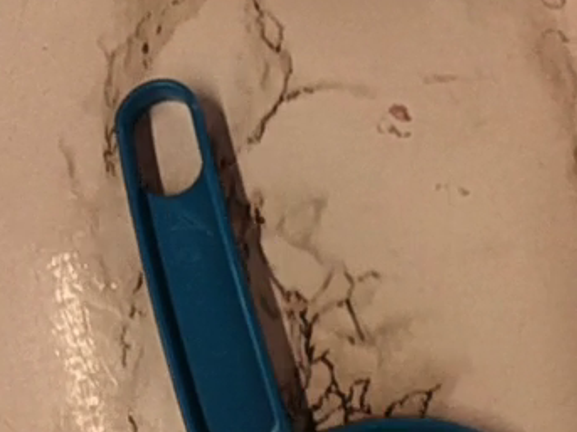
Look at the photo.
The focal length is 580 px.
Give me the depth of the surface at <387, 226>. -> 11.1 cm
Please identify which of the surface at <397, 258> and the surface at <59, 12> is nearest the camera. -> The surface at <397, 258>
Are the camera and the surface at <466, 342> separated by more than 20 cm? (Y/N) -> N
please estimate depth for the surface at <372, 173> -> 11.4 cm
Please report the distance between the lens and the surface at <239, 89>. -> 12.2 cm
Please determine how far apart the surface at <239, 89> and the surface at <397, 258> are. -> 4.9 cm
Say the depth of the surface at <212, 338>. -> 10.7 cm
